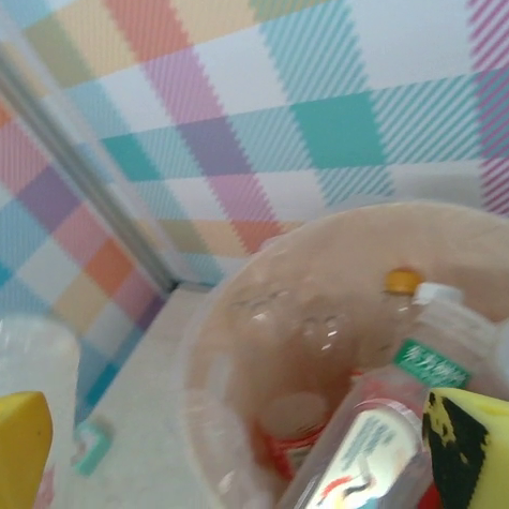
1. Someone directly behind the camera, looking where it looks, wants to face the red-labelled bottles at pixel (383,434). Should they turn left or right?
Right
2. Gripper's trailing side when heading for the red-labelled bottles at pixel (383,434), camera view: left or right?
Left
